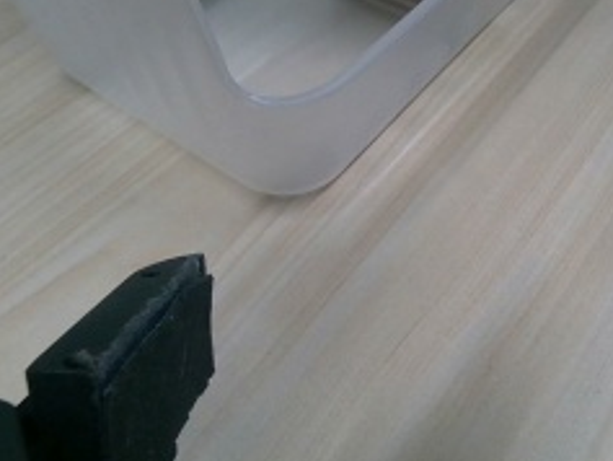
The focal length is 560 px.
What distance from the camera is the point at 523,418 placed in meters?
0.144

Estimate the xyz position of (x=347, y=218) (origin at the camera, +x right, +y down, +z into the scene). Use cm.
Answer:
(1.4, -0.4, 18.5)

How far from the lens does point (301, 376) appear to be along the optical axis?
15.7 centimetres

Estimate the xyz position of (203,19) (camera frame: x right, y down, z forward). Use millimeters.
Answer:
(-21, -45, 125)

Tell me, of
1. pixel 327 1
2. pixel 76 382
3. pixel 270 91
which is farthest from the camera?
pixel 327 1

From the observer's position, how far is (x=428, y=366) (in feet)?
0.506

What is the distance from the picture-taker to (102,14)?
15.9 cm

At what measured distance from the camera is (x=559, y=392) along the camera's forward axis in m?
0.146

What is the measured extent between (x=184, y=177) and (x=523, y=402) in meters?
0.131

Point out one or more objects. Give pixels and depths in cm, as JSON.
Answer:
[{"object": "tub", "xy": [257, 107], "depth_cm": 14.2}]

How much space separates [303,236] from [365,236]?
0.065 feet

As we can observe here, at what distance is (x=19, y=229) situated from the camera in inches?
7.62

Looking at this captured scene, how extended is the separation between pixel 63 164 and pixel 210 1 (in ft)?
0.326

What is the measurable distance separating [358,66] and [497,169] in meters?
0.072

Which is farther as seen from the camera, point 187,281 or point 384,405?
point 384,405

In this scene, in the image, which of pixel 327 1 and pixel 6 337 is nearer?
pixel 6 337

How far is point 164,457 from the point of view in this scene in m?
0.078

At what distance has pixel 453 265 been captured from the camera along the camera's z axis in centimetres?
17.2
